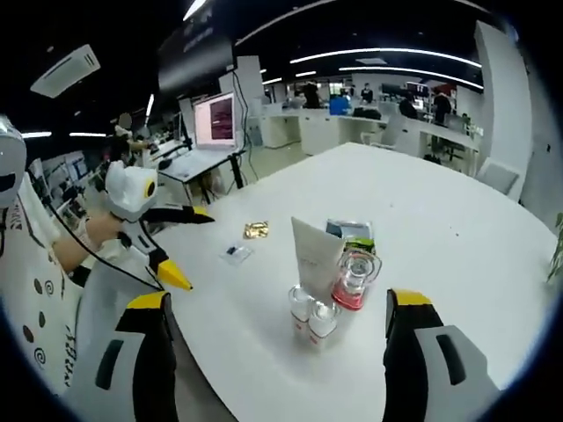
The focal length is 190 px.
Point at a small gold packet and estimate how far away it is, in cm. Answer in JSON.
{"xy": [259, 229], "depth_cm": 48.4}
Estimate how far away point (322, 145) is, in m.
2.691
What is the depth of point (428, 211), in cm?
42.7
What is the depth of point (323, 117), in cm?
242.2
